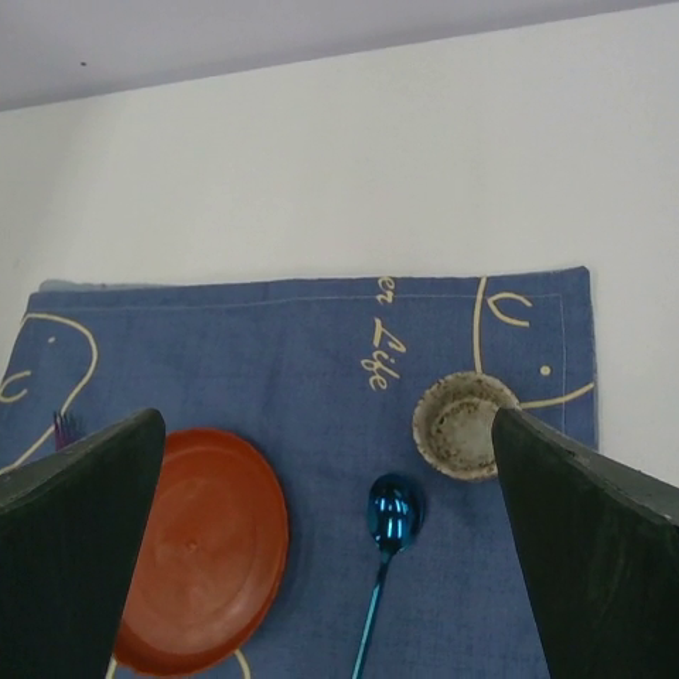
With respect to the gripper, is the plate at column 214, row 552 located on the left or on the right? left
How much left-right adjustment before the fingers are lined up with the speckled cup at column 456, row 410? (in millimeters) right by 88
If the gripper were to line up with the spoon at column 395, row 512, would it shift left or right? right
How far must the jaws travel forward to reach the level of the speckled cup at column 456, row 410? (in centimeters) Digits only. 14.1
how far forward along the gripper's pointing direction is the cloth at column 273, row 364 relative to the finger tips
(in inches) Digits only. 8.1
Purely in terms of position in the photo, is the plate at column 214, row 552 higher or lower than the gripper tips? Lower
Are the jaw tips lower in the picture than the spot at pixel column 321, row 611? No
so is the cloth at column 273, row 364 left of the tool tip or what Yes
